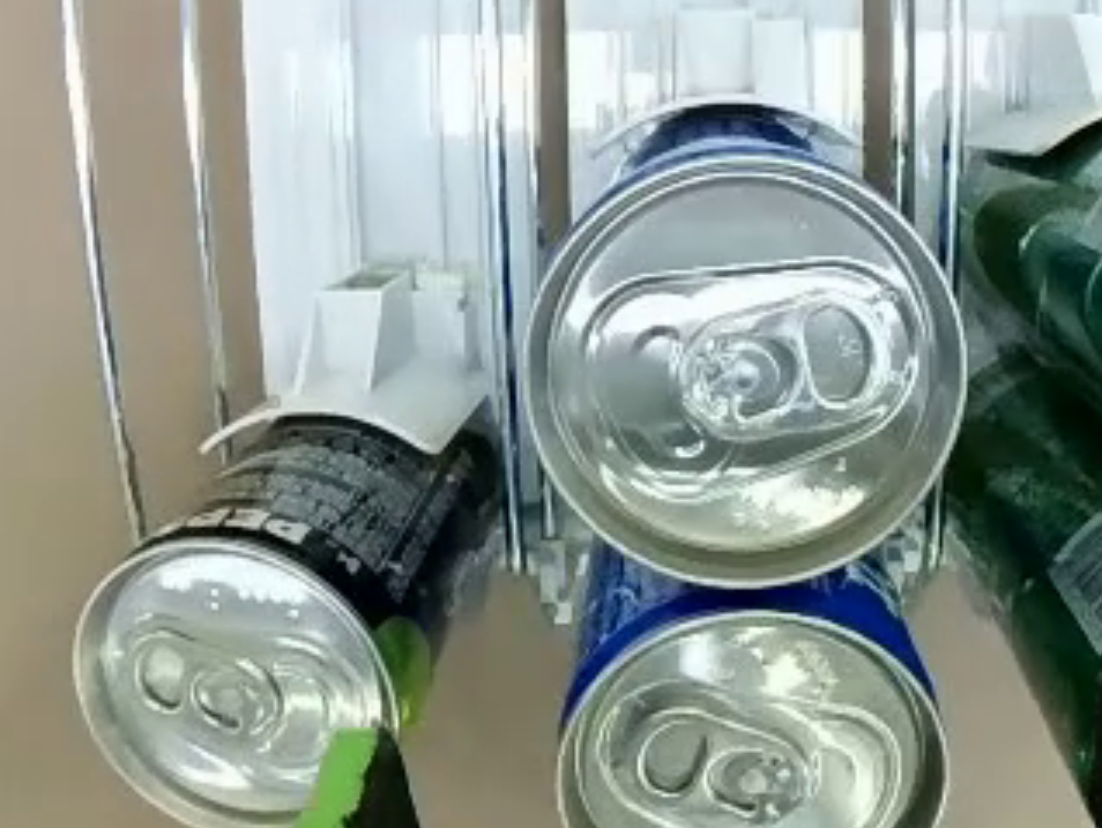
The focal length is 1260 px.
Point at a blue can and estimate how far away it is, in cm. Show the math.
Pixel: (746, 362)
Edge pixels: (525, 367), (965, 367)
Size in the image = 965 - 525 = 440 px
Actual size ≈ 5.0 cm
Distance = focal length · actual size / size in the image = 1260 · 5.0 / 440 = 14.3 cm
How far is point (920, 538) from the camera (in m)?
0.287
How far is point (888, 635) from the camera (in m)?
0.155
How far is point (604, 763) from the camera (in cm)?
15.7
